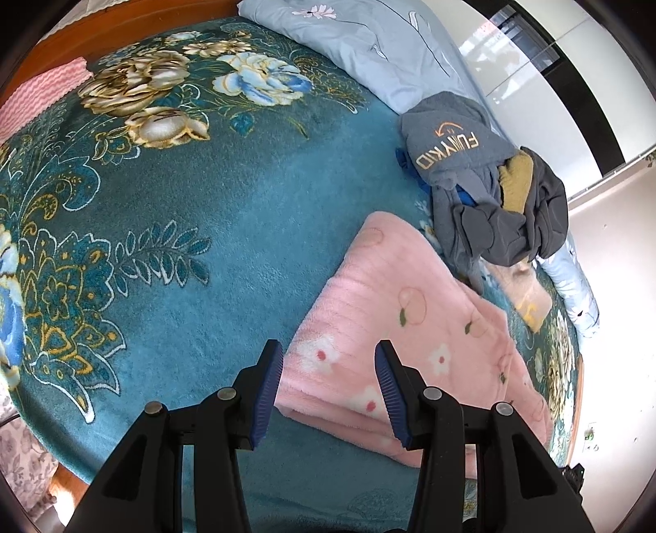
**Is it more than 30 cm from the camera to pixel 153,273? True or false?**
false

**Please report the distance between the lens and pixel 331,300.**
It's about 21.2 cm away.

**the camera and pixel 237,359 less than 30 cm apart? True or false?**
true

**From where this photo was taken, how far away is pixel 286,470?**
The camera is 17.5 cm from pixel 286,470.

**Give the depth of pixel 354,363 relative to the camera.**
Pixel 354,363 sits about 19.3 cm away.

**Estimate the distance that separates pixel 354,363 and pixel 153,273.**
Around 18.7 cm.

